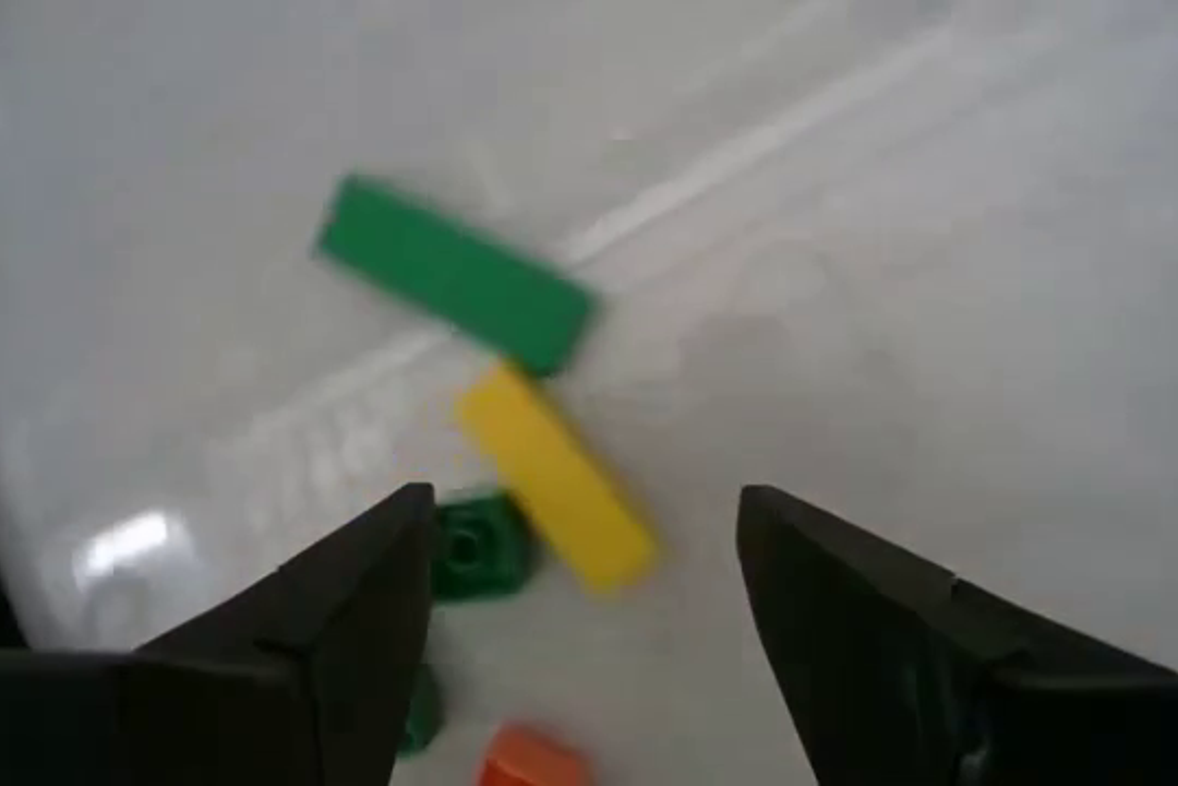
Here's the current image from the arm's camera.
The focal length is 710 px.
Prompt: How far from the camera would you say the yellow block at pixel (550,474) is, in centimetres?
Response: 21.6 centimetres

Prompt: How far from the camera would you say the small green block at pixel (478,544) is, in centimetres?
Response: 21.9 centimetres

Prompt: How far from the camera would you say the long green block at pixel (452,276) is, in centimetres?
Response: 22.1 centimetres

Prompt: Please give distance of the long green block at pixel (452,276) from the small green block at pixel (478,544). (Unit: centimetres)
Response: 8.4 centimetres

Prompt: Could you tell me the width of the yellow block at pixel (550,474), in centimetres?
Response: 2.7 centimetres

